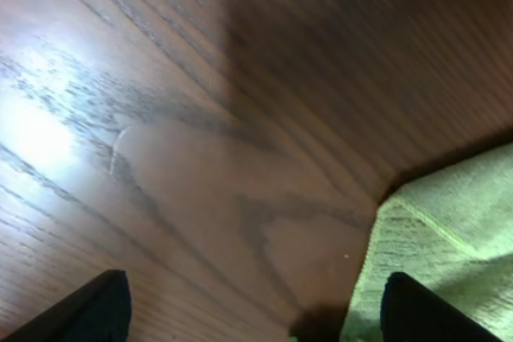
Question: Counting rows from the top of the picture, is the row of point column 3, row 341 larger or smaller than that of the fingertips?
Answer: Larger

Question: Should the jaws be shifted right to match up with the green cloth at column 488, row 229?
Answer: Yes

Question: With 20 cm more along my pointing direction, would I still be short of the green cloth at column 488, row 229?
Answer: No

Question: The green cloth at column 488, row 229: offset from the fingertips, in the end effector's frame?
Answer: Right by 13.6 cm / down by 6.3 cm / forward by 10.7 cm

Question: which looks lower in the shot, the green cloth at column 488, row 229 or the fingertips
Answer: The fingertips

